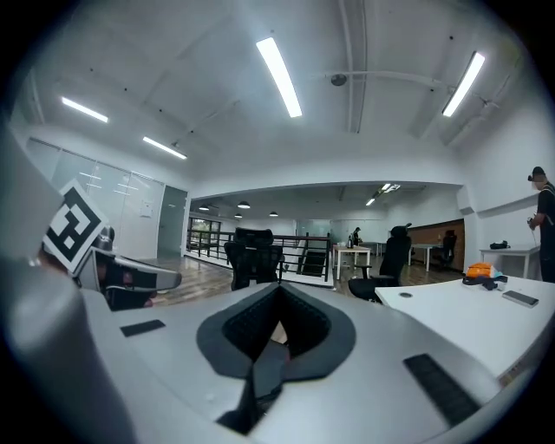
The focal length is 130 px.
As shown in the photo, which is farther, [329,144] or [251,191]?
[251,191]

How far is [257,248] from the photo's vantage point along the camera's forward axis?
1107 millimetres

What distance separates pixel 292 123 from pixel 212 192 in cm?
324.2

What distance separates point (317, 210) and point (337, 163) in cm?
264.2

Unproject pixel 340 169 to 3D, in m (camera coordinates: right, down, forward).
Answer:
(1.385, -1.104, 2.650)

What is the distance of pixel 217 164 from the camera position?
408.3 cm

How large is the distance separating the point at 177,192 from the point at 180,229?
138.8 centimetres

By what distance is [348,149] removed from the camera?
2608 millimetres

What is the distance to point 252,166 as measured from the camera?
3.502m

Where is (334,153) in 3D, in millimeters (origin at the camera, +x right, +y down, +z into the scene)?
(1305, -1515, 2722)

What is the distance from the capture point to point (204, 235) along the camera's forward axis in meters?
4.491

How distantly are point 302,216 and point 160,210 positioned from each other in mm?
5268

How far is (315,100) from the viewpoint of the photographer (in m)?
2.068

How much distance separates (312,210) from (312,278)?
298.9cm

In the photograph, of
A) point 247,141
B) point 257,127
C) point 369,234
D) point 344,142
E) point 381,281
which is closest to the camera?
point 381,281

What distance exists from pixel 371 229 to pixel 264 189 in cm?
442.0

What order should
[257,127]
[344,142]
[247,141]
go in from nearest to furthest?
[344,142] < [257,127] < [247,141]

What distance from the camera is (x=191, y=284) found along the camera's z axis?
2.081 metres

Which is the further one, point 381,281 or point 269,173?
point 269,173

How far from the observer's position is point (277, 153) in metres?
3.238

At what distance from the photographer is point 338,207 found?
5.097 metres

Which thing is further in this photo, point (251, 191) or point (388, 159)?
point (251, 191)

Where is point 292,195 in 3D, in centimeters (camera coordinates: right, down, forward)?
(59.9, -96.5, 525.2)
